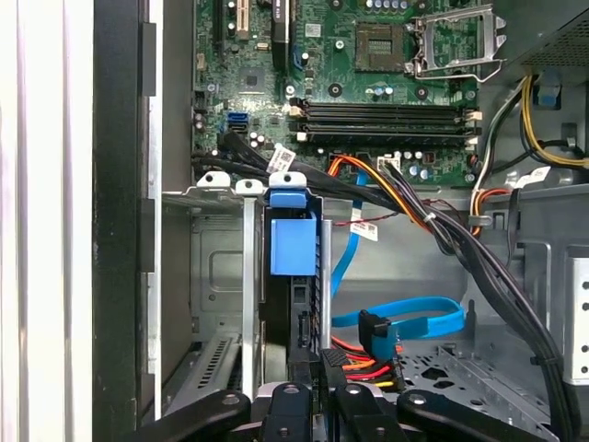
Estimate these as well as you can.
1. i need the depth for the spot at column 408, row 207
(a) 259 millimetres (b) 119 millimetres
(a) 259 millimetres
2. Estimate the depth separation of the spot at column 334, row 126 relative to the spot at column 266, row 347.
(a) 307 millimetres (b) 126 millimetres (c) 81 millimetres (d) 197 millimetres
(b) 126 millimetres
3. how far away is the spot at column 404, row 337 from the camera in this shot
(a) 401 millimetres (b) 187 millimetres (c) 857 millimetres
(b) 187 millimetres
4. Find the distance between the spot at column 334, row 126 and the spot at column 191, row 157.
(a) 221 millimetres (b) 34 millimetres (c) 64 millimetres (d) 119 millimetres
(d) 119 millimetres
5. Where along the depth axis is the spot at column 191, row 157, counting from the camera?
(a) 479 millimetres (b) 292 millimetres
(b) 292 millimetres
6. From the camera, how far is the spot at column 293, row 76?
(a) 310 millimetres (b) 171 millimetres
(a) 310 millimetres
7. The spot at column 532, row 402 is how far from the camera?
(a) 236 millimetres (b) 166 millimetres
(a) 236 millimetres
